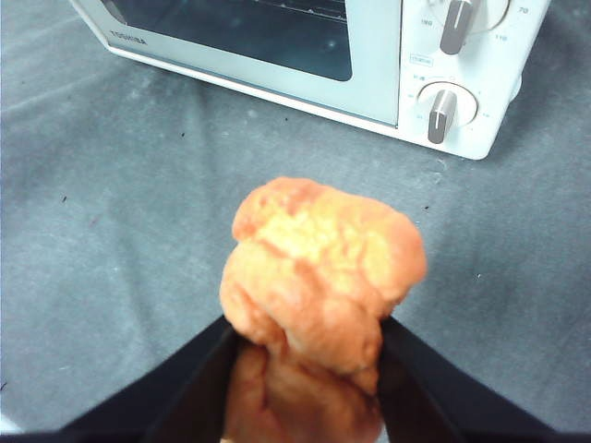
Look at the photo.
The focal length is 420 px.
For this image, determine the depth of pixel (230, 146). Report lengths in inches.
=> Around 14.8 inches.
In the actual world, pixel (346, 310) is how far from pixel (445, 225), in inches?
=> ~9.2 inches
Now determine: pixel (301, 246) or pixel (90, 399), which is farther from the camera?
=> Farther: pixel (90, 399)
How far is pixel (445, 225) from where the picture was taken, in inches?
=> Somewhere near 12.2 inches.
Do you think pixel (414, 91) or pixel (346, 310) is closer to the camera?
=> Pixel (346, 310) is closer.
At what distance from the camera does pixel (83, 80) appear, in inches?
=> Close to 17.6 inches.
